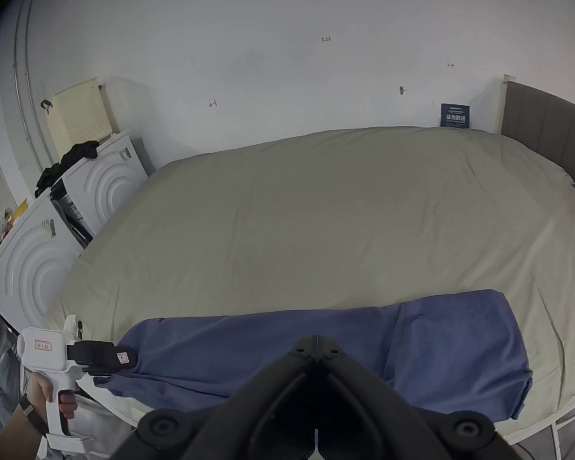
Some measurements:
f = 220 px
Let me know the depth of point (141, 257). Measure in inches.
It's 21 inches away.
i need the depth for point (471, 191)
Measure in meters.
I'd say 0.41 meters.
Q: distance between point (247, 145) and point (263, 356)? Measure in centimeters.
Estimated: 115 centimeters.
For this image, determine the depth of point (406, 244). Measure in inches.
Roughly 14 inches.
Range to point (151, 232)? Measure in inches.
Around 25 inches.
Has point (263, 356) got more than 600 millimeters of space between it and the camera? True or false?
false
